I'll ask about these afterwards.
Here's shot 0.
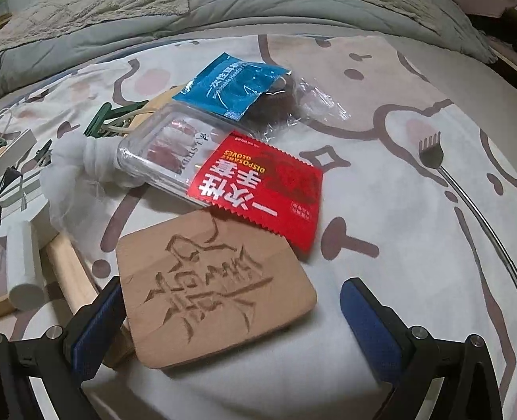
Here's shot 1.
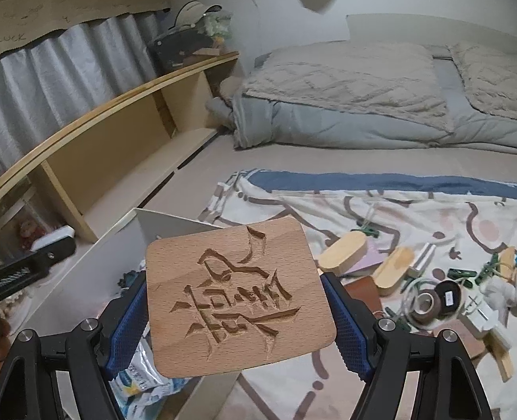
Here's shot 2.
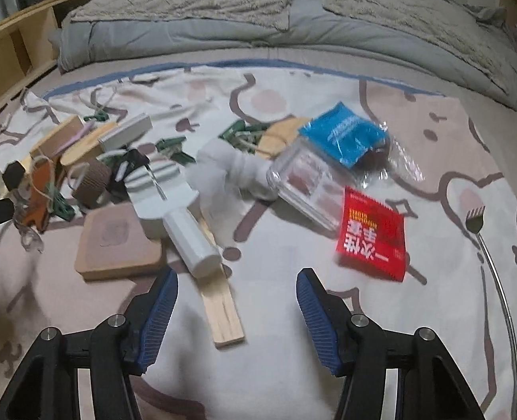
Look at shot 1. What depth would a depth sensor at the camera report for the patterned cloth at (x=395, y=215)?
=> 0.398 meters.
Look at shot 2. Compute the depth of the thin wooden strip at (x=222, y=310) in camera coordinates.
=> 0.137 meters.
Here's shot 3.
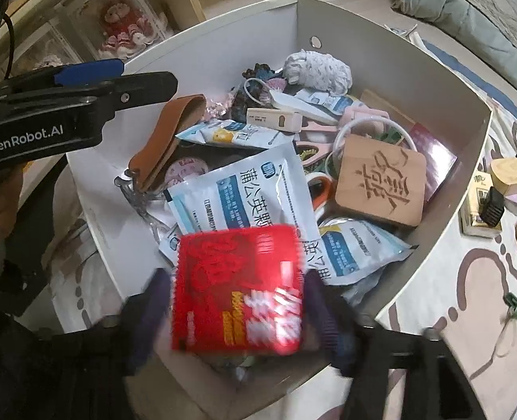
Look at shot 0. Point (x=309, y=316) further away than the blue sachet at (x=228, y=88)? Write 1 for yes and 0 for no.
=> 0
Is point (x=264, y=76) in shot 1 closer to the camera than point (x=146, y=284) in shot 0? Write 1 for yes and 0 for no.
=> 0
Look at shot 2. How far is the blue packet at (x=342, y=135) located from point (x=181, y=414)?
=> 0.241 meters.
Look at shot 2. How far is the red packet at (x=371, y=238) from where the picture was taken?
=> 0.159 meters.
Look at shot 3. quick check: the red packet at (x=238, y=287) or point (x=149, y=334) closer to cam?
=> Point (x=149, y=334).
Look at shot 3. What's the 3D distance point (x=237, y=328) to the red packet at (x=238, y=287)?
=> 0.019 meters.
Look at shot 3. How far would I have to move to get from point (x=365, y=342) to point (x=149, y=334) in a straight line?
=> 0.076 meters.
